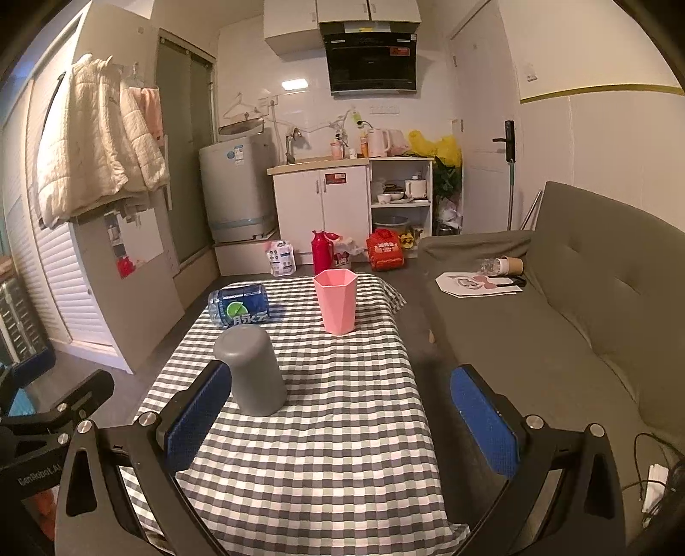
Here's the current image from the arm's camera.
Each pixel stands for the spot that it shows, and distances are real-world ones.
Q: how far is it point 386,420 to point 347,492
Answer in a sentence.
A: The 3D distance between point 386,420 and point 347,492 comes to 9.8 cm.
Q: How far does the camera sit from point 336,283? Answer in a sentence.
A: The distance between the camera and point 336,283 comes out to 44.2 cm.
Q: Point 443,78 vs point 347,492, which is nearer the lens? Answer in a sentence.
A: Of the two, point 443,78 and point 347,492, the one nearest the camera is point 347,492.
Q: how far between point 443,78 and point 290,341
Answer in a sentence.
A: The estimated distance from point 290,341 to point 443,78 is 247.5 cm.
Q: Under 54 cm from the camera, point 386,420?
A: Yep
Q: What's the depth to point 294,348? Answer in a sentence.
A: From where the picture was taken, point 294,348 is about 40.5 cm away.
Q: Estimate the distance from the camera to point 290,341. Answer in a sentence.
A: The range from the camera to point 290,341 is 42.4 cm.
